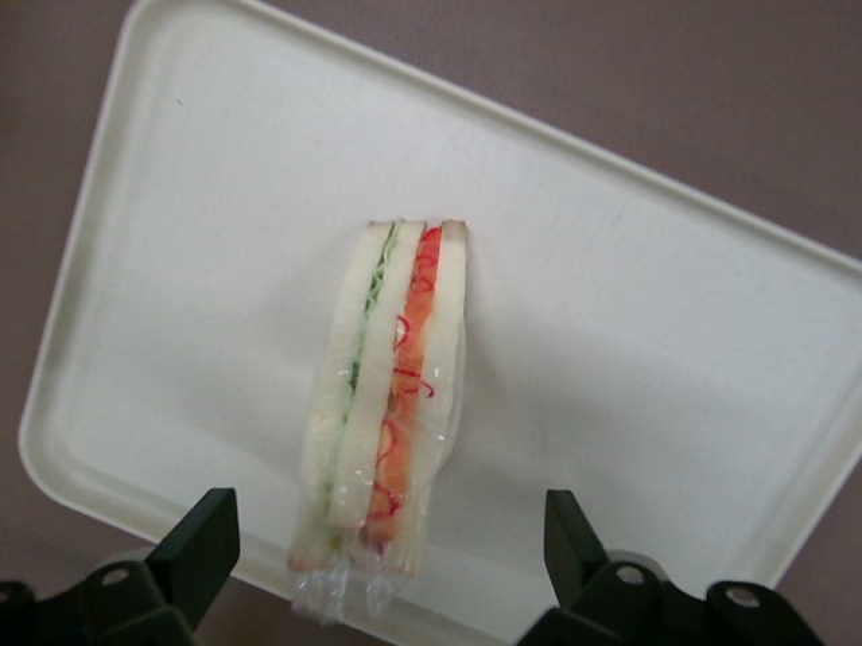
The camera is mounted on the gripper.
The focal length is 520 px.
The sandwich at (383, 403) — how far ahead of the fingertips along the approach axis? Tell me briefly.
About 0.026 metres along the axis.
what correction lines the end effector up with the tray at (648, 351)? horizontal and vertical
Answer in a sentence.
Jog 0.113 metres right and 0.028 metres up.
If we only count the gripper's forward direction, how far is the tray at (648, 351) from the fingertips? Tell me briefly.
About 0.086 metres along the axis.
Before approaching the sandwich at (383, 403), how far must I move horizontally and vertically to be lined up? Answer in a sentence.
Adjust 0.006 metres left and 0.023 metres up.
